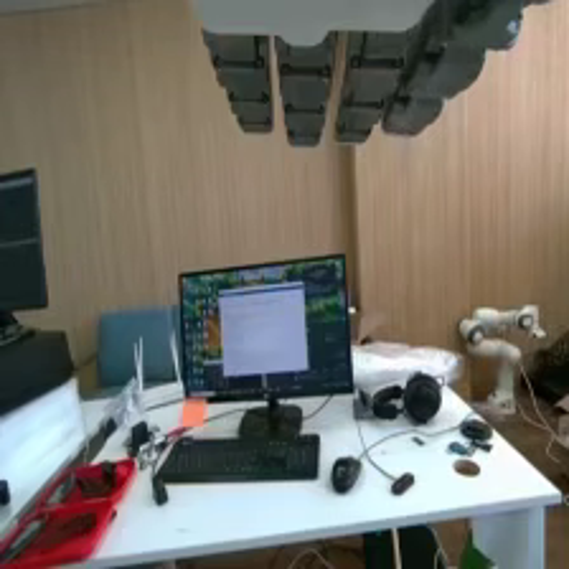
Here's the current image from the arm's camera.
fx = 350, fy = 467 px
- viewer distance to the white desk @ (255,522): 2.6 ft
- camera range to the monitor @ (265,328): 3.7 ft
- the spot at pixel (191,158) / the white desk @ (255,522) distance: 8.0 ft
- estimated depth of the spot at pixel (463,105): 8.8 ft
- distance camera to the spot at pixel (102,321): 8.8 ft
- camera depth of the spot at pixel (354,207): 8.9 ft
- the spot at pixel (491,92) z-depth: 8.8 ft
- sensor-to-spot at pixel (306,191) distance: 9.3 ft
